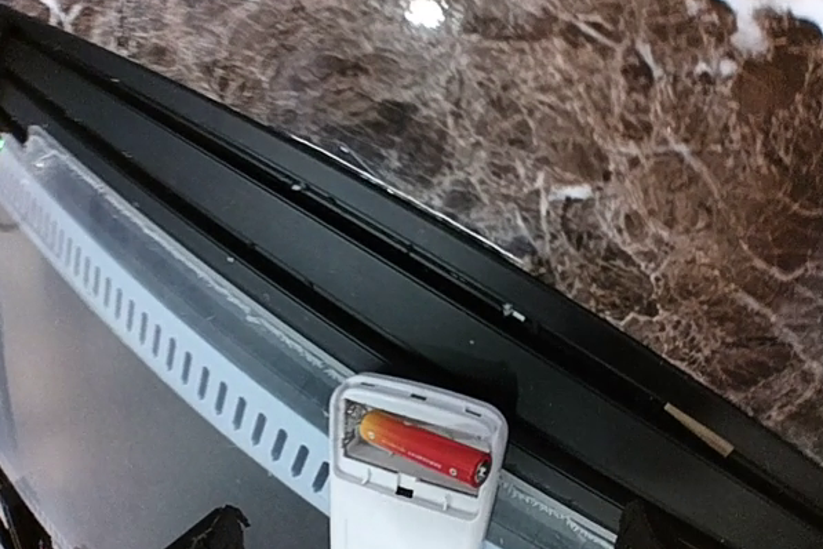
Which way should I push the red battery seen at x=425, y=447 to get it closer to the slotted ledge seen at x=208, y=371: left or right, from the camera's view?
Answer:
left
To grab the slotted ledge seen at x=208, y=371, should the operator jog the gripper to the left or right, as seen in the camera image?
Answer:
left
